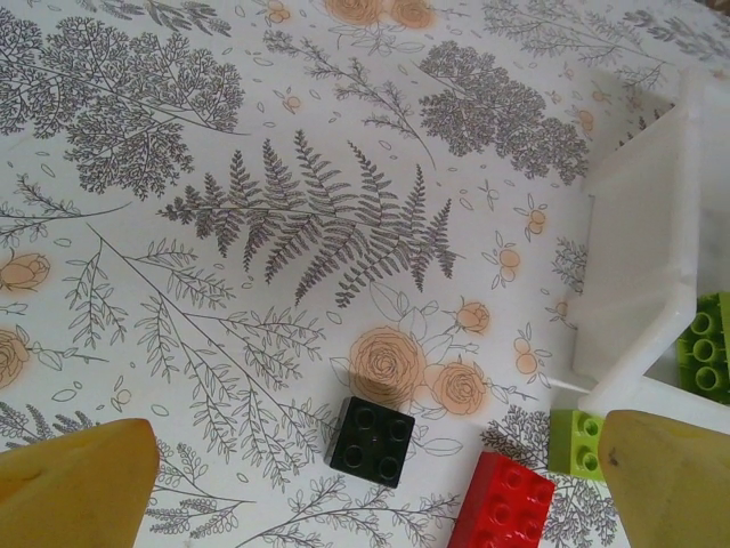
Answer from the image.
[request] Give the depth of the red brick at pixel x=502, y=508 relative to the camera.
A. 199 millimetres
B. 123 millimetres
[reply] A
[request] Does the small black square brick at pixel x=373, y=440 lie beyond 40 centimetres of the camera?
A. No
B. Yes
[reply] A
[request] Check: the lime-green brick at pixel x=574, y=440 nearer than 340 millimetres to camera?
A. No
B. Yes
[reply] B
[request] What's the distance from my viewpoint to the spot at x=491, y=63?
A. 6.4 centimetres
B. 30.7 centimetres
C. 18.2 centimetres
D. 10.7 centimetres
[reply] B
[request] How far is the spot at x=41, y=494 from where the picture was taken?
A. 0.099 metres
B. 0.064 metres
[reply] B
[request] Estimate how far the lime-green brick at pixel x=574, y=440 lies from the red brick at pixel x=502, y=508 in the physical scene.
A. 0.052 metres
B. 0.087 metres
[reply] A
